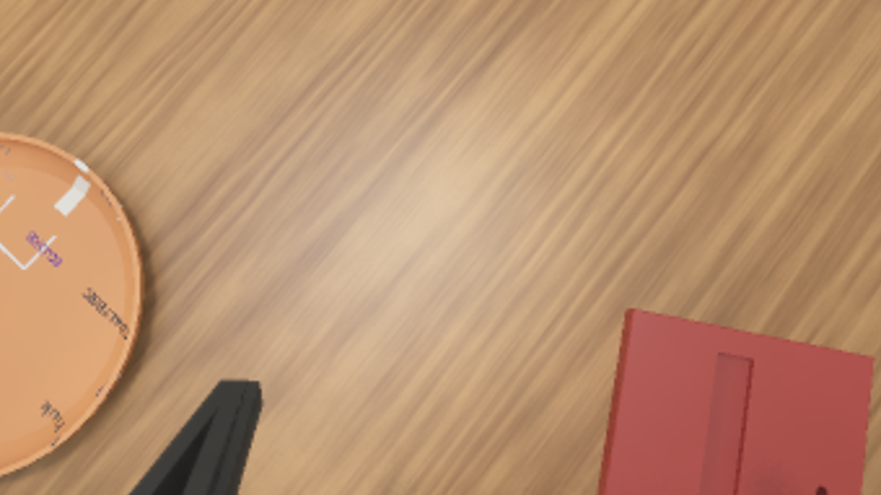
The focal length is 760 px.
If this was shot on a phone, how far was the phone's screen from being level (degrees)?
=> 6°
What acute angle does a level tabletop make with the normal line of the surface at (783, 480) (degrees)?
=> 90°
